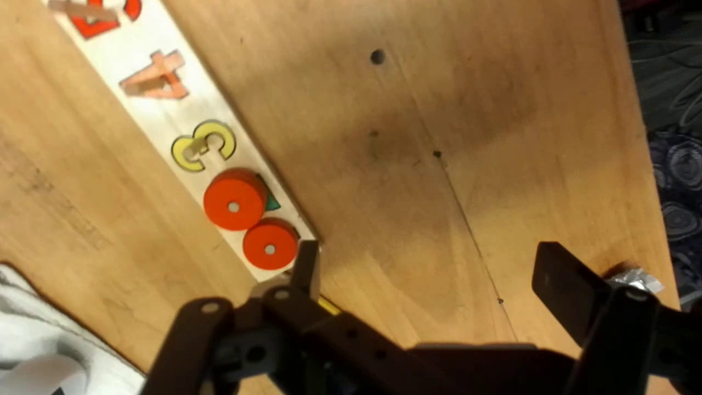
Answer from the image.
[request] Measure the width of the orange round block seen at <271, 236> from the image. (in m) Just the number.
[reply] 0.037
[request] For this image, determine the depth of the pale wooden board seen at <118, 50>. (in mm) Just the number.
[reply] 226
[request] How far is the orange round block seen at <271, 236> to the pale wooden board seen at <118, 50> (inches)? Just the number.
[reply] 5.5
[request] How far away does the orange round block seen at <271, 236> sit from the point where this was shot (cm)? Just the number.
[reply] 26.7
